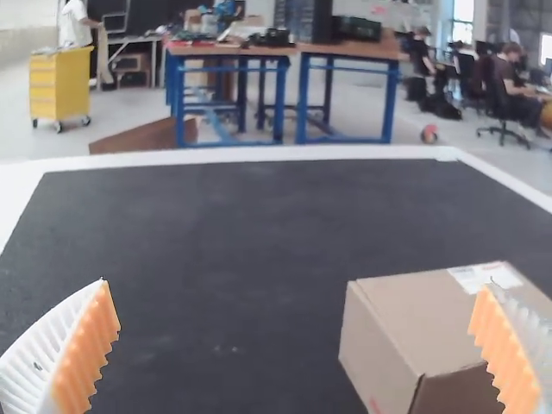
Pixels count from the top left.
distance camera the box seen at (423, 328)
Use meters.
About 0.33 meters.
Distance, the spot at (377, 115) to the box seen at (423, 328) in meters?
About 5.49 meters.
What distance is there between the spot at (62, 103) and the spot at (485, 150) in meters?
About 4.69 meters.
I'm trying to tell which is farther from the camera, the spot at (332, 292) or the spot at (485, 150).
The spot at (485, 150).
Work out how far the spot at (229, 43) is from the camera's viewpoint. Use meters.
About 3.03 meters.
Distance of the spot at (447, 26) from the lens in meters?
About 7.28 meters.
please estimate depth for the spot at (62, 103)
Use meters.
About 4.42 meters.
